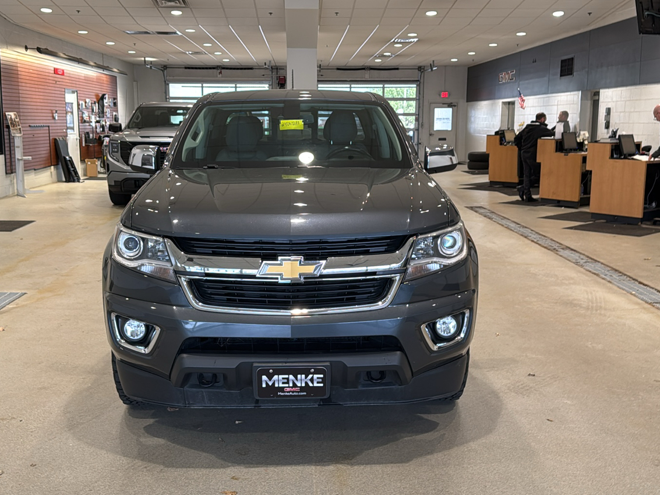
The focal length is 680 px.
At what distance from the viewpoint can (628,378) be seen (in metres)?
3.71

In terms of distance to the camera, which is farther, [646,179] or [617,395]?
[646,179]

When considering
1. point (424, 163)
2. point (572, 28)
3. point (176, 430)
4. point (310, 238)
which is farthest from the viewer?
point (572, 28)

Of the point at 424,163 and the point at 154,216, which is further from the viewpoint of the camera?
the point at 424,163

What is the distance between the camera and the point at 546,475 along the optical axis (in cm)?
263

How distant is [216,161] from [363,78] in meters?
23.7

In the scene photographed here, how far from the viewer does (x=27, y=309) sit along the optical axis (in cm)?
486

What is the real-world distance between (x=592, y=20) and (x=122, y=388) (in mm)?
13825

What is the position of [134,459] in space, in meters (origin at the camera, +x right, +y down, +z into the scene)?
(-0.78, 0.84, 2.69)

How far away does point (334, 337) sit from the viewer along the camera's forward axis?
2415mm

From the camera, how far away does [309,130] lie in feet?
11.7

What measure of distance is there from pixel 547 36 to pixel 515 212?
761 centimetres

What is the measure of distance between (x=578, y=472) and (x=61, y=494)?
192cm

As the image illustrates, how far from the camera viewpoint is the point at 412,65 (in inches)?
987

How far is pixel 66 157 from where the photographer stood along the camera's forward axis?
1608 centimetres

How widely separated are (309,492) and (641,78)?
12031mm

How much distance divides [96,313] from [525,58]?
1696 centimetres

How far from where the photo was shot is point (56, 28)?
14.5 metres

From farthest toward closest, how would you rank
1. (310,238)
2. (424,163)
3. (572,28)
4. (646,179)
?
(572,28), (646,179), (424,163), (310,238)

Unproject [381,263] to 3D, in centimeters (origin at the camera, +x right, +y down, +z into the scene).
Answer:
(18, 6, 247)

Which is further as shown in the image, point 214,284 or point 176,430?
point 176,430

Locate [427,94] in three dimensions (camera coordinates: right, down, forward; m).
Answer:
(3.71, -5.82, 26.23)

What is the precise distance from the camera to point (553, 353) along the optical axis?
4.08 metres
